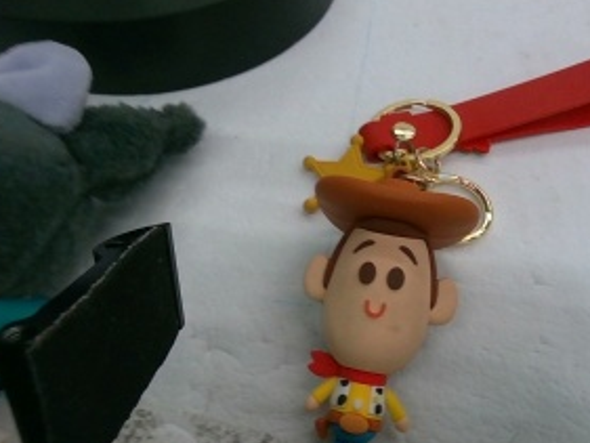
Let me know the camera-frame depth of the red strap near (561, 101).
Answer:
Estimated at 138 millimeters.
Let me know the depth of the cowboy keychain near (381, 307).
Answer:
Estimated at 96 millimeters.
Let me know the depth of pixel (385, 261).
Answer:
Estimated at 99 millimeters.
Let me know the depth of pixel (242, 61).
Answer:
Estimated at 172 millimeters.
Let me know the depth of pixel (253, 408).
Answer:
Estimated at 110 millimeters.
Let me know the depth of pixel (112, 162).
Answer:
Estimated at 123 millimeters.
